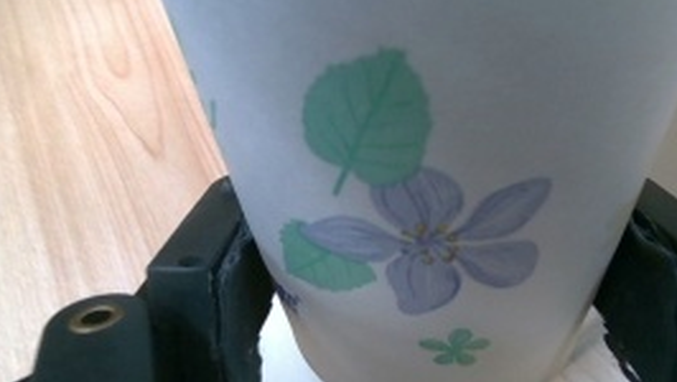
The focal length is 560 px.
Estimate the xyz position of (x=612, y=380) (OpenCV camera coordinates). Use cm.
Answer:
(6.9, 4.8, 13.6)

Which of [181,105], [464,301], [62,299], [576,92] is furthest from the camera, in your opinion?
[181,105]

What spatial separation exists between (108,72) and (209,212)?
167mm

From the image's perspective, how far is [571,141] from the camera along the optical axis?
1.94 inches

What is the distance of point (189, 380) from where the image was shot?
74 millimetres

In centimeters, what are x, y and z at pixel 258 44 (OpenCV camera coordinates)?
(-0.7, -1.2, 4.6)

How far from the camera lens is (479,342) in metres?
0.072

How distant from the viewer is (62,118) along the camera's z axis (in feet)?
0.703

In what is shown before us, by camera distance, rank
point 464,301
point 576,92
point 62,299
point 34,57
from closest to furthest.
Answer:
1. point 576,92
2. point 464,301
3. point 62,299
4. point 34,57

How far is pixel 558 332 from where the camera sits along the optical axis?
0.253 feet

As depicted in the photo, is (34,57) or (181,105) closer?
(181,105)

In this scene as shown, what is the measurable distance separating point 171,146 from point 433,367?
149mm

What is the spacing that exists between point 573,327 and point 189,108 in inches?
6.55

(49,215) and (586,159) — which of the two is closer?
(586,159)

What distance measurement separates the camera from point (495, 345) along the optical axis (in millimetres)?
73

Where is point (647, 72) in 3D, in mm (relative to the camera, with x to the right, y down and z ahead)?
(27, -10, 46)

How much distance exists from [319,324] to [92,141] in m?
0.158

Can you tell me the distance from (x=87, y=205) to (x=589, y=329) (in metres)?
0.158

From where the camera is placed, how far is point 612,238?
69 millimetres

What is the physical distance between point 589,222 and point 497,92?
0.025 meters

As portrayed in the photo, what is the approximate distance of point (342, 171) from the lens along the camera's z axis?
0.053m

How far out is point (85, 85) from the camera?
0.225 metres

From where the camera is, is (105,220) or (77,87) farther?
(77,87)
